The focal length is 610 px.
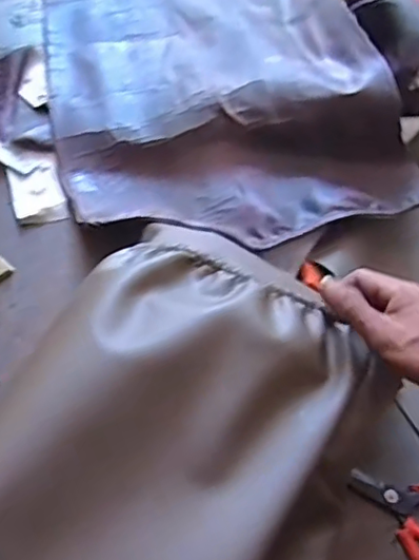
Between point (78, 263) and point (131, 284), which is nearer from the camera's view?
point (131, 284)

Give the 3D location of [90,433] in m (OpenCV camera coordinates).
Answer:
(-0.099, 0.127, 0.483)

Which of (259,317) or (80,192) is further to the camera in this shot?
(80,192)

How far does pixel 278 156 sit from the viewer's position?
682mm

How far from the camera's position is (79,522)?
18.51 inches

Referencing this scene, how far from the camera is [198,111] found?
681 mm

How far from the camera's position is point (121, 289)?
520 mm

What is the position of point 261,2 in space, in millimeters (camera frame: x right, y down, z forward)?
(58, -340, 803)

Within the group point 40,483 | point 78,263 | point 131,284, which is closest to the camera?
point 40,483

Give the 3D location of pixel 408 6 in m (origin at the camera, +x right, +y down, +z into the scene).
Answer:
(0.195, -0.270, 0.667)

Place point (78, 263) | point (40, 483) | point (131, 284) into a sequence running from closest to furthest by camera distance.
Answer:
point (40, 483)
point (131, 284)
point (78, 263)

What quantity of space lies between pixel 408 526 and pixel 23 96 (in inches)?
24.56

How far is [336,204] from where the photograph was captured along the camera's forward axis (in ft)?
2.167

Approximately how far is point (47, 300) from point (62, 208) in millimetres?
108

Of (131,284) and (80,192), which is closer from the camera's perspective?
(131,284)

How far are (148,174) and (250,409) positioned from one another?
308mm

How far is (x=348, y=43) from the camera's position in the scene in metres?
0.693

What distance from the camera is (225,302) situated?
51.5 cm

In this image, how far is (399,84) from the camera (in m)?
0.665

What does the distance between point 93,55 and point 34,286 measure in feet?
1.003

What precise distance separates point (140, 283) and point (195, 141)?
8.71 inches

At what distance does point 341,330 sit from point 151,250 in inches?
7.17

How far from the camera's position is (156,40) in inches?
30.21
